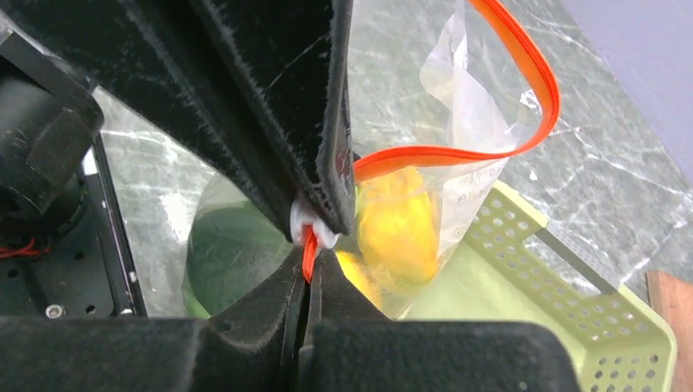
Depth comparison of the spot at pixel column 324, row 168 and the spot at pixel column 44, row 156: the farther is the spot at pixel column 44, row 156.
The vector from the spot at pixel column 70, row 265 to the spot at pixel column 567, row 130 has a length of 0.572 meters.
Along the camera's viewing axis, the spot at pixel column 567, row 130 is 0.563 meters out.
